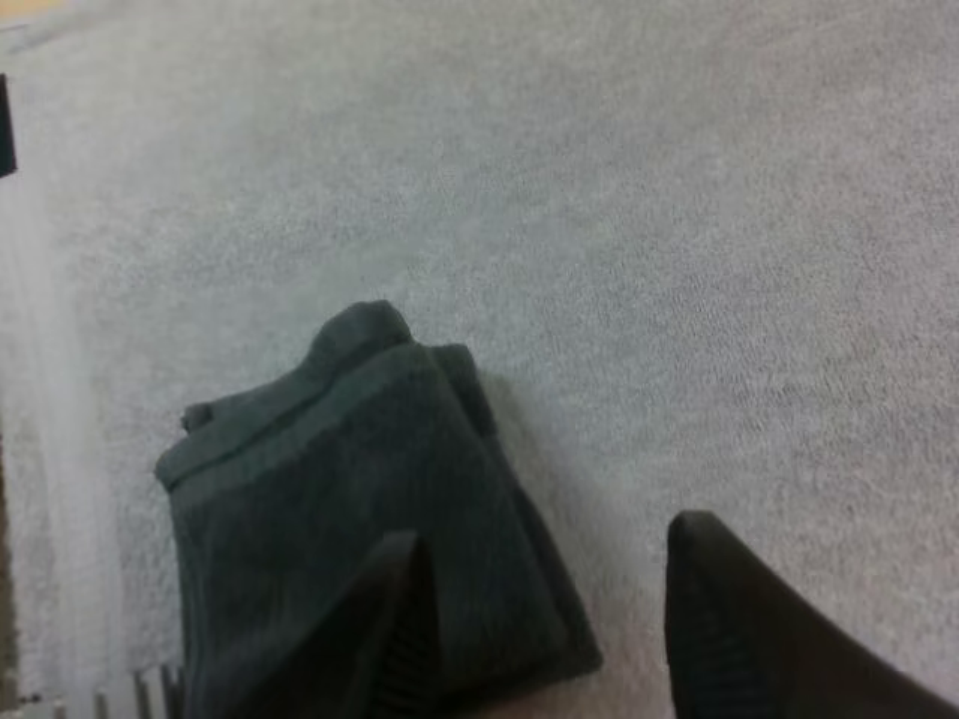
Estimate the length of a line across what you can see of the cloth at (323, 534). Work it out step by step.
Real size ≈ 14.5 cm
Edge pixels: (181, 580), (511, 475)
Apparent size = √((511 - 181)² + (580 - 475)²) = 346 px
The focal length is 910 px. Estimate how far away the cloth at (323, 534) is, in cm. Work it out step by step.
Depth = focal length · real size / apparent size = 910 · 14.5 / 346 = 38.1 cm
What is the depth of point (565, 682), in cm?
38.0
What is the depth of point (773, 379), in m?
0.400
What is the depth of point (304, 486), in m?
0.379
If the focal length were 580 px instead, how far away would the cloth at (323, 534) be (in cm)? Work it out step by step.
Depth = focal length · real size / apparent size = 580 · 14.5 / 346 = 24.3 cm
